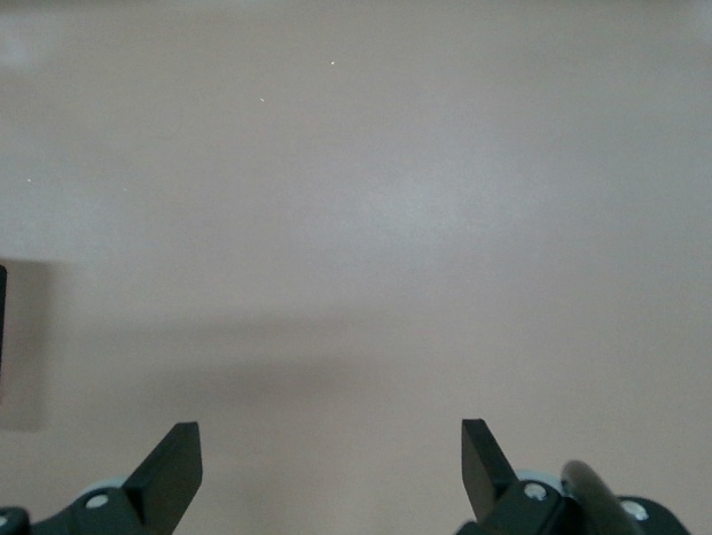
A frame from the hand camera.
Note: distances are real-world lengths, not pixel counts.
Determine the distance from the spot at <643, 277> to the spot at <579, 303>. 10.2 cm
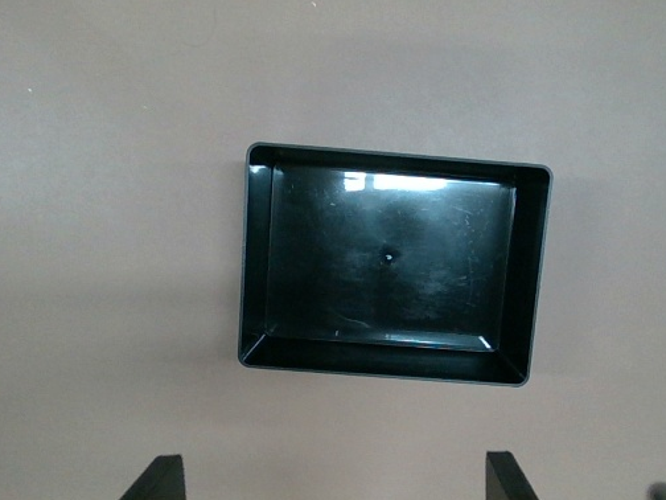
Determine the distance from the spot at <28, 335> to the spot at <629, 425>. 79.7 cm
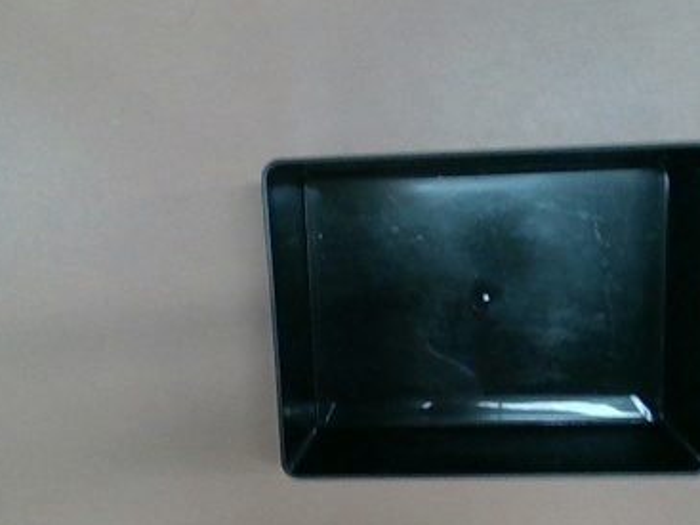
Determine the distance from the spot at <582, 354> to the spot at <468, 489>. 15.9 cm
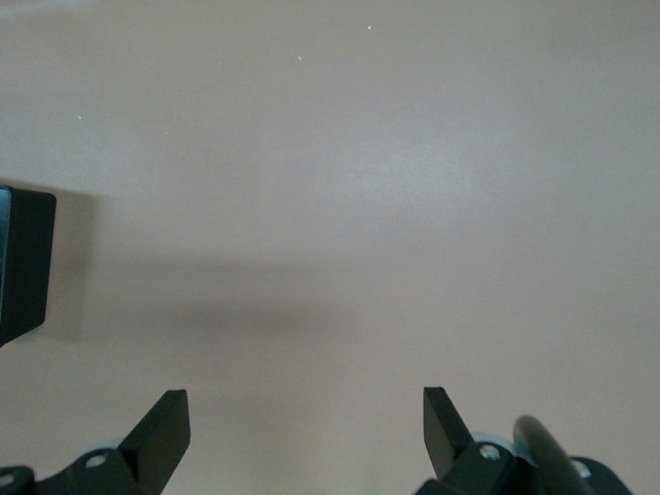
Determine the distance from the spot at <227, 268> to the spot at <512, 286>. 45.9 cm
